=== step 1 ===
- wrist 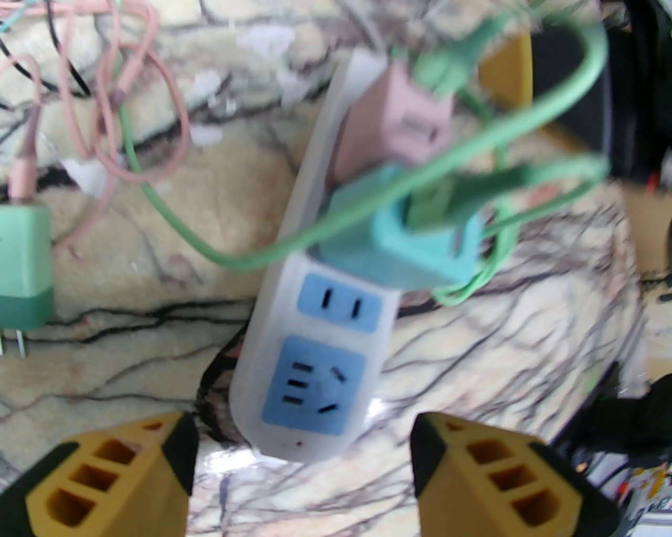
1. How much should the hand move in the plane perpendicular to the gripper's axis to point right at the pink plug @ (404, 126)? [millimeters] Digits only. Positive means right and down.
[35, -74]
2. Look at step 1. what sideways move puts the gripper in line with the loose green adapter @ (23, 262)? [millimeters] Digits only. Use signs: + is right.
-91
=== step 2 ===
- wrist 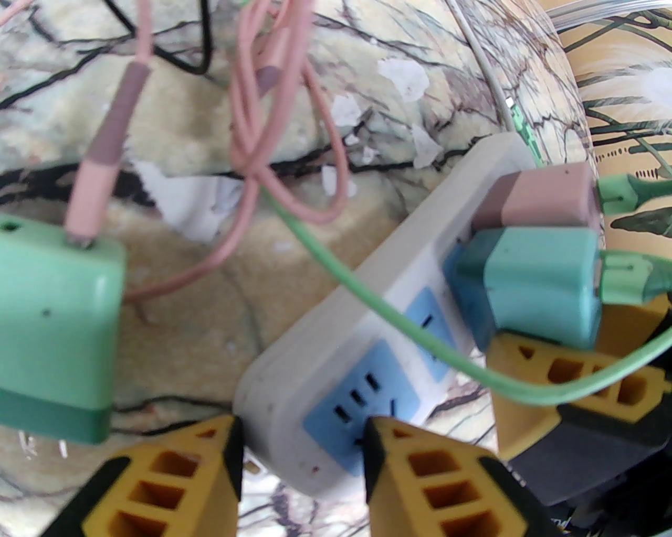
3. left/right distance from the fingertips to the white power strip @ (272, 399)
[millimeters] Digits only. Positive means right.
-3
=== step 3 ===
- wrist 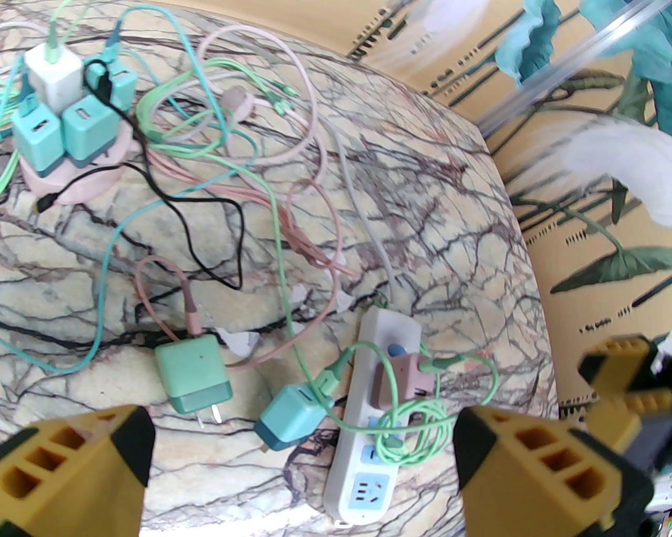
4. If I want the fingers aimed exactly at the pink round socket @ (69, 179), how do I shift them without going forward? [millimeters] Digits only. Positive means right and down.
[-155, -42]
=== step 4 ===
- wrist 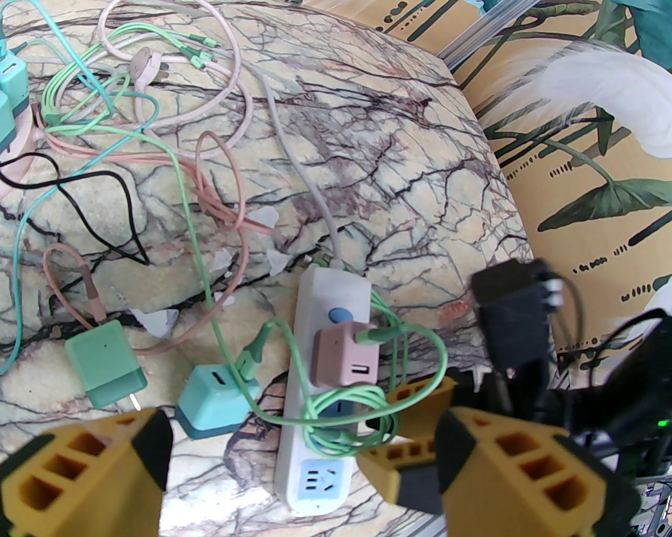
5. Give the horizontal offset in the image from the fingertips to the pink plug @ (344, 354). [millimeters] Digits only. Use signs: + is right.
31
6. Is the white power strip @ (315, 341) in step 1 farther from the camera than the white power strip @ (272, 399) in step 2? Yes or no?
yes
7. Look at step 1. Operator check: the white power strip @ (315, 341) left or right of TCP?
right
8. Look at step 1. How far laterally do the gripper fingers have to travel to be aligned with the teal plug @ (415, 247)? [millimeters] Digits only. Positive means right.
34
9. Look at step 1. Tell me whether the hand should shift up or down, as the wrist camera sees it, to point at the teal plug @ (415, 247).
up
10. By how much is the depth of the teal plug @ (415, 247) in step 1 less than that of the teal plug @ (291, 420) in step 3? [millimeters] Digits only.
118
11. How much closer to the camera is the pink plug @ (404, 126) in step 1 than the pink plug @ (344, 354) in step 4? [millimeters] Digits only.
103
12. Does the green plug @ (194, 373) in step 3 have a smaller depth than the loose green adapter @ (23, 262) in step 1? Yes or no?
no
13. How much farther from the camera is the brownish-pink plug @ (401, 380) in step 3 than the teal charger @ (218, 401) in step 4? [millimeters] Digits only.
50
